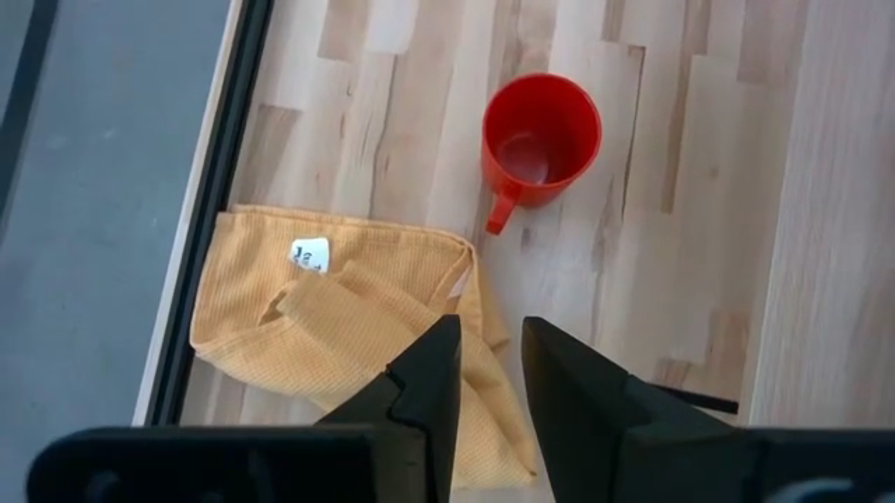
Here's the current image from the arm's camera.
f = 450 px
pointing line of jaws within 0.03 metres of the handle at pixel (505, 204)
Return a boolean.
false
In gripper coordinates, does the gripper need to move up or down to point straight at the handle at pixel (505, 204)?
down
